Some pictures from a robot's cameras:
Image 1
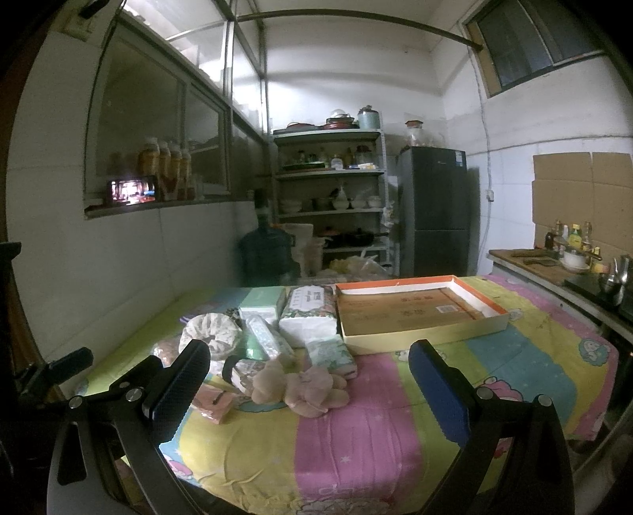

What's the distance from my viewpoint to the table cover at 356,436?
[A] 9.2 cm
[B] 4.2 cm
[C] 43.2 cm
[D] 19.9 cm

[D]

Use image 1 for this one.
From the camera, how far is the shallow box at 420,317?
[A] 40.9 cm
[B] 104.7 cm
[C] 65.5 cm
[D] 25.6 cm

[A]

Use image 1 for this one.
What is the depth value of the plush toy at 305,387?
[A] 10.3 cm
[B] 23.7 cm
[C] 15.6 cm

[B]

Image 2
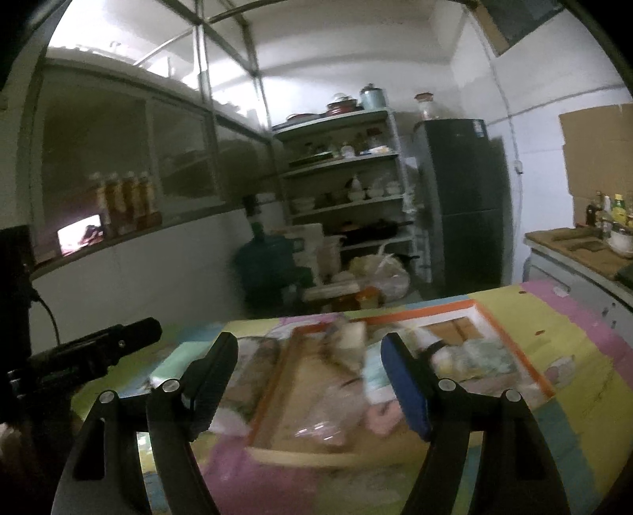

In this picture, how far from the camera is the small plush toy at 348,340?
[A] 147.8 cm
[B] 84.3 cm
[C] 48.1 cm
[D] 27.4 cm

[D]

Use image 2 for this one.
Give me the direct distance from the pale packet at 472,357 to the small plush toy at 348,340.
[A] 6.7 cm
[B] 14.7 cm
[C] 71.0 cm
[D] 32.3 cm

[B]

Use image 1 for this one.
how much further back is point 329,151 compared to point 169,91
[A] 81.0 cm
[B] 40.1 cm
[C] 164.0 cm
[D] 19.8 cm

[C]

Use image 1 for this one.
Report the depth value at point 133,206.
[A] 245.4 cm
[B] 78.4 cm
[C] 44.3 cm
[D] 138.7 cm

[C]

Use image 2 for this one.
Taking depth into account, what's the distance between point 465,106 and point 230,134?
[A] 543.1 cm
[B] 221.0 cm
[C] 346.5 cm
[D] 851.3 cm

[B]

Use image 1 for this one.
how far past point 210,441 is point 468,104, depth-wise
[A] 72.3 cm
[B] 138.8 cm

[B]

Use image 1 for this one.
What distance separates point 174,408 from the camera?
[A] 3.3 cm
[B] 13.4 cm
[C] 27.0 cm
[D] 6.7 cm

[D]

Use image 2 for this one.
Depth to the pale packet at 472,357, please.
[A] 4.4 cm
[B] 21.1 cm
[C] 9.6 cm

[B]

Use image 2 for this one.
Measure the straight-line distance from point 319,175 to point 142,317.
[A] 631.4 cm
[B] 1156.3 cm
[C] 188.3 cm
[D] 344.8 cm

[C]

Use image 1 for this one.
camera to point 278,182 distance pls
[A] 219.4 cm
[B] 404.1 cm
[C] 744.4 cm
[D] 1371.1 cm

[A]

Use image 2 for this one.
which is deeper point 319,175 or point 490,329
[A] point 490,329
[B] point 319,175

[B]

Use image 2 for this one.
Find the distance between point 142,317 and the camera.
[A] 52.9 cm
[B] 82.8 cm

[A]

